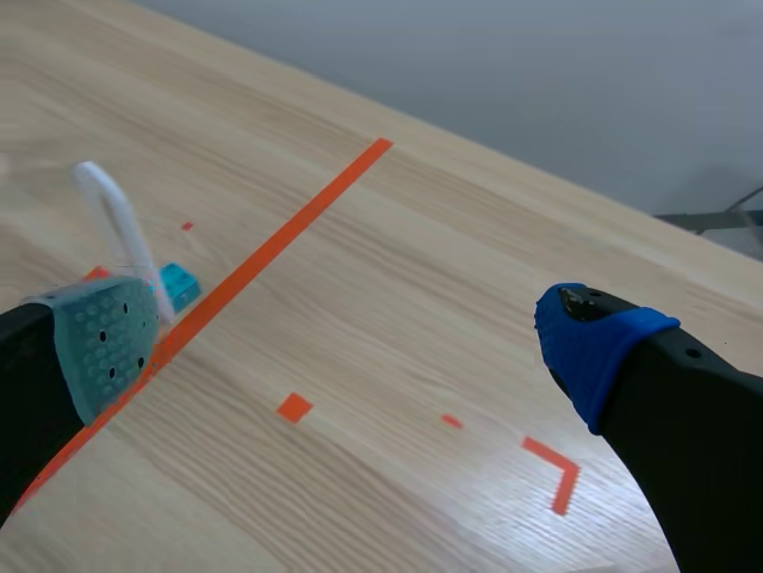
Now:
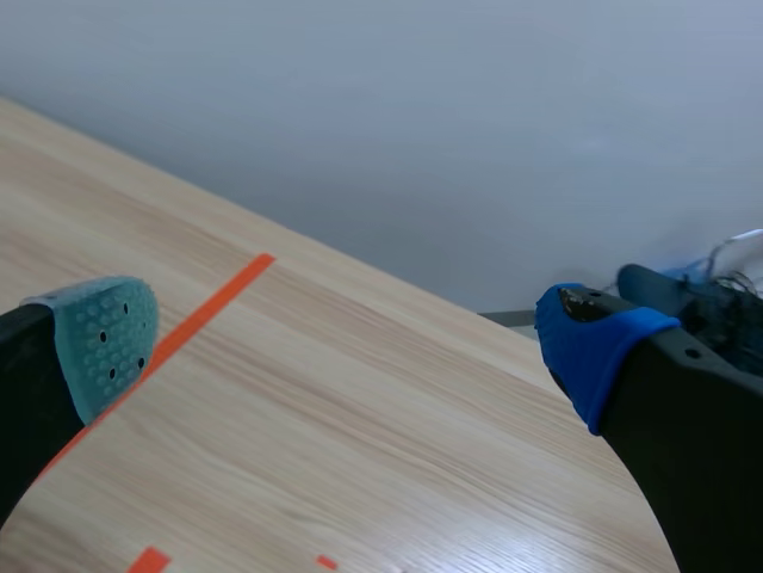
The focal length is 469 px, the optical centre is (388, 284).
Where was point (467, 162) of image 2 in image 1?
[599, 39]
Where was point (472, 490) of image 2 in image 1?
hidden
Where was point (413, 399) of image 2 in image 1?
[536, 280]
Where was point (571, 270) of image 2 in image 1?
[718, 165]
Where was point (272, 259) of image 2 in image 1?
[389, 144]
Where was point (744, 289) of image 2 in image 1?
out of view
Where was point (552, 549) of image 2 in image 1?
hidden
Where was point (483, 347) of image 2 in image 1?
[615, 232]
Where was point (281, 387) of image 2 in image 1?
[404, 264]
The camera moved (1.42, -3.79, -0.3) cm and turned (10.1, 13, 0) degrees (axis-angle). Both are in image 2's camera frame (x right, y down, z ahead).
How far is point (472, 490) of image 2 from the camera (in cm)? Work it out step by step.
Match in image 1: hidden, so can't triangulate
Depth by eye ≈ 41.3 cm
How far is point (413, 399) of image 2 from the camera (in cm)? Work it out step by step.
Match in image 1: (536, 280)
Lens distortion: small
Corrected for the turn = (536, 280) rotated by (-10.1, -13, 0) degrees = (426, 362)
Shift in y = 362 − 399 = -37 px
Pixels from centre = 362 − 284 = 78 px
Depth = (focal length × move down − pixels from centre × move ahead) / shift = (469 × (-3.79) − 78 × (-0.3)) / (-37) = (-1777.51 − (-23.4)) / (-37) = -1754.11 / (-37) = 47.4 cm
